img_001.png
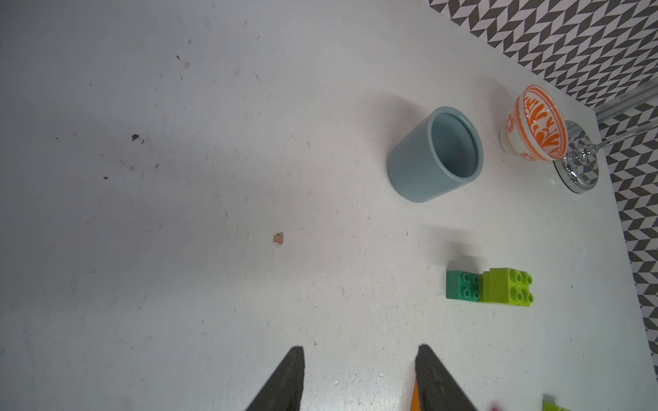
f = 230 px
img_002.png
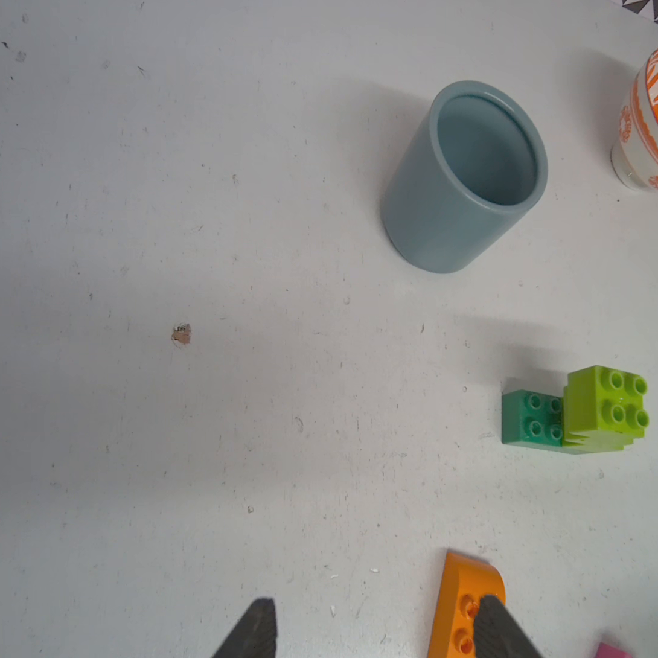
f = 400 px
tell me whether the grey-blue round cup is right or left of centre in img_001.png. right
